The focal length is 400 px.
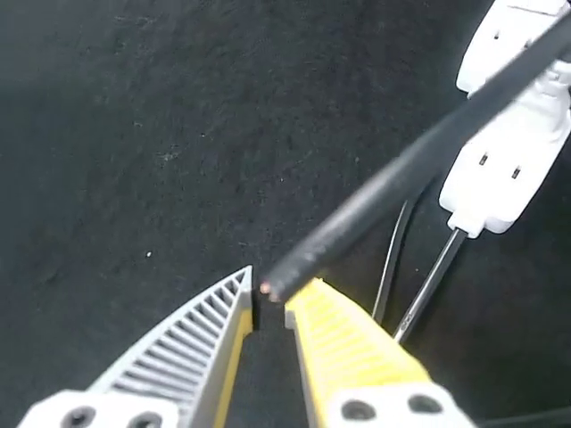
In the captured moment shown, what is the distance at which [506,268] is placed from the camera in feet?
0.49

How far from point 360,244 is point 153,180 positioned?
0.10 meters

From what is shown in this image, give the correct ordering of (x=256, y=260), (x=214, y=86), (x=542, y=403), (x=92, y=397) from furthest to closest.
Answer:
(x=214, y=86)
(x=256, y=260)
(x=542, y=403)
(x=92, y=397)

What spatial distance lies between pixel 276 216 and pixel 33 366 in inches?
4.80

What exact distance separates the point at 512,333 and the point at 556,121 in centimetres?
7.5

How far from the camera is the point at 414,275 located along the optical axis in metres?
0.15

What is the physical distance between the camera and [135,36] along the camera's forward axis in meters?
0.23

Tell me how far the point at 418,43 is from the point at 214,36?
0.11m

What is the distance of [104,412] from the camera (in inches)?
2.82

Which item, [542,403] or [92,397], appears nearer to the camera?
[92,397]

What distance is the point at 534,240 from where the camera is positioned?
5.97 inches

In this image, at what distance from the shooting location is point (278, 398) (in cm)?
14.9

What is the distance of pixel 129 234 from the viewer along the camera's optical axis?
18.7 centimetres

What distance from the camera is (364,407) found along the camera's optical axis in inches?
2.97

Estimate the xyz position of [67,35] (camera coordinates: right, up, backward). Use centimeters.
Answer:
(-13.2, 10.9, -24.5)

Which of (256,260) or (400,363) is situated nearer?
(400,363)

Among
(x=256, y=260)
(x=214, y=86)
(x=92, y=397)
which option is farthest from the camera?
(x=214, y=86)

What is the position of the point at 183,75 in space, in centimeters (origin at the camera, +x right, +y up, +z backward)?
(-5.4, 7.5, -21.6)

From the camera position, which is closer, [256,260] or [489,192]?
[489,192]

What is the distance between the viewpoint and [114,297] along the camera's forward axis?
0.581ft

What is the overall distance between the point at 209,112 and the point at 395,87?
9.1 centimetres

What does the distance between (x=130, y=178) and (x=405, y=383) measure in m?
0.16

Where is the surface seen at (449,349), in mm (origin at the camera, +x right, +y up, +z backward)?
(58, -48, -144)
